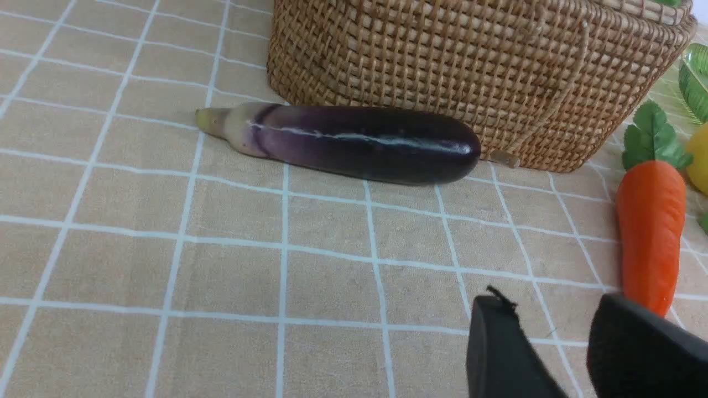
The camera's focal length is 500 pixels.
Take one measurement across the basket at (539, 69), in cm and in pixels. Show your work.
True size ≈ 24.3 cm
Edge pixels: (270, 86), (650, 86)
Size in the image = 650 - 270 = 380 px
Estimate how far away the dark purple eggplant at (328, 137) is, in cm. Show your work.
True size ≈ 17.5 cm
Edge pixels: (196, 122), (479, 156)
Size in the image = √((479 - 196)² + (156 - 122)²) = 285 px
Distance = focal length · true size / size in the image = 500 · 17.5 / 285 = 30.7 cm
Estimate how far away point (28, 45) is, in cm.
31.2
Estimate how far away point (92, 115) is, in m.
0.287
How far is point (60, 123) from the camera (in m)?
0.274
